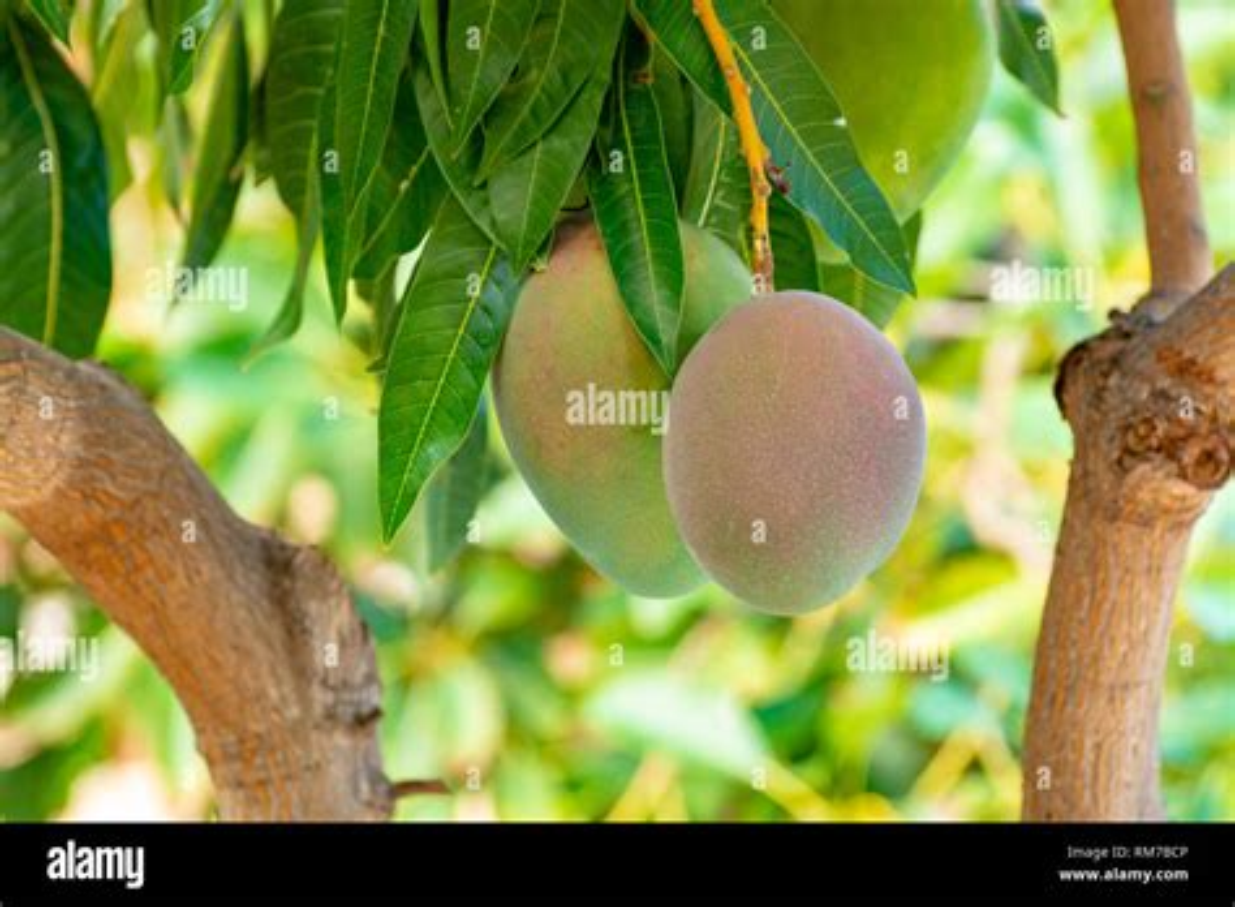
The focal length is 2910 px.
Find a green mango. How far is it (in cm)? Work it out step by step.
Location: (597, 392)
Edge pixels: (587, 217), (605, 574)
Size in the image = sqrt((605 - 587)**2 + (574 - 217)**2) = 357 px
Actual size ~ 11.2 cm
Distance = focal length * actual size / size in the image = 2910 * 11.2 / 357 = 91.3 cm
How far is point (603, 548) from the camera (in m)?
0.92
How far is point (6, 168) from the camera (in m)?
1.12
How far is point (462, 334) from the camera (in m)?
0.92
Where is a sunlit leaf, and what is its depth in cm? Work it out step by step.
Location: (439, 358)
Edge pixels: (389, 538), (475, 225)
Size in the image = sqrt((475 - 389)**2 + (538 - 225)**2) = 325 px
Actual size ~ 10.2 cm
Distance = focal length * actual size / size in the image = 2910 * 10.2 / 325 = 91.3 cm
